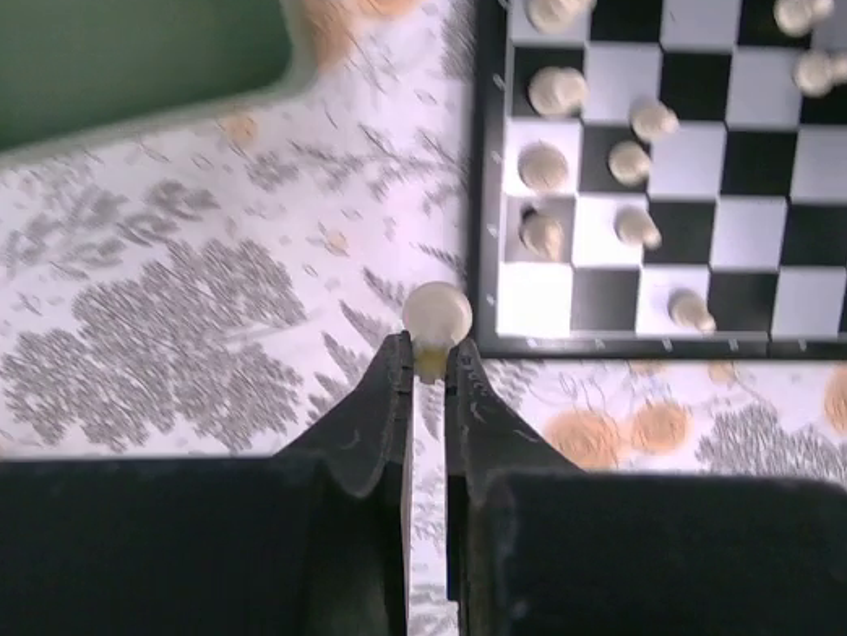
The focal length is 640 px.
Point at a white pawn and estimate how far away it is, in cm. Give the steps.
Location: (818, 70)
Edge pixels: (825, 52), (825, 94)
Size in pixels = 94 - 52 = 42 px
Actual size ≈ 1.8 cm
Distance = focal length × actual size / size in pixels = 640 × 1.8 / 42 = 27.4 cm
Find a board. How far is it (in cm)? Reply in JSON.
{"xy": [800, 211], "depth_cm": 28.2}
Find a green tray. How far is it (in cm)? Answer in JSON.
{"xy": [119, 2], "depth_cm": 27.0}
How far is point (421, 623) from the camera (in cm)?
34.1
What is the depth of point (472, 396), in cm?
10.3
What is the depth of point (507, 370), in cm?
31.2
